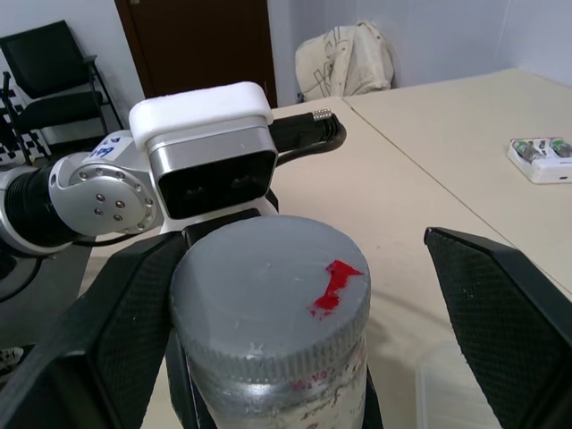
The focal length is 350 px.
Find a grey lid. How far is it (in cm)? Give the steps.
Pixel: (247, 285)
Endpoints: (171, 298), (369, 298)
Apparent size = 369 - 171 = 198 px
True size ~ 4.4 cm
Depth = focal length * true size / apparent size = 350 * 4.4 / 198 = 7.8 cm
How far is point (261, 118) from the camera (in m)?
0.122
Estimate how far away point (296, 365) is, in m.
0.065
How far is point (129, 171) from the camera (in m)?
0.215
